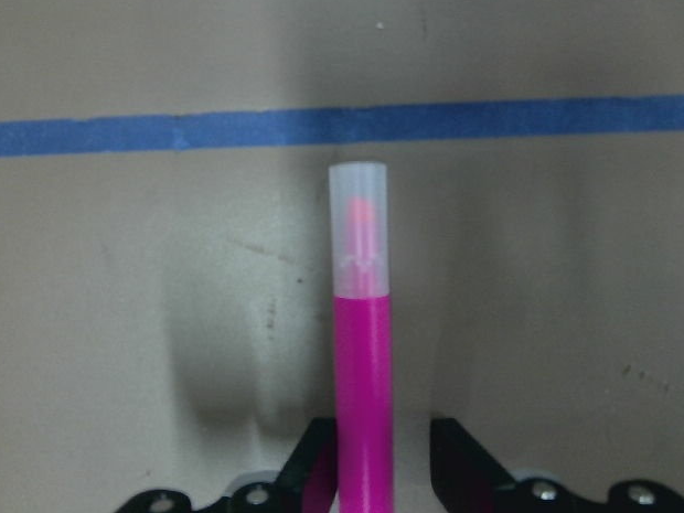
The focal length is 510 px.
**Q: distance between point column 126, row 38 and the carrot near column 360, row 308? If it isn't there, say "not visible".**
not visible

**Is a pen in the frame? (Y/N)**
Y.

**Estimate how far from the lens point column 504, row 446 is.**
15.1 cm.

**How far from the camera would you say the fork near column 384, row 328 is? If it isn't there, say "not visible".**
not visible

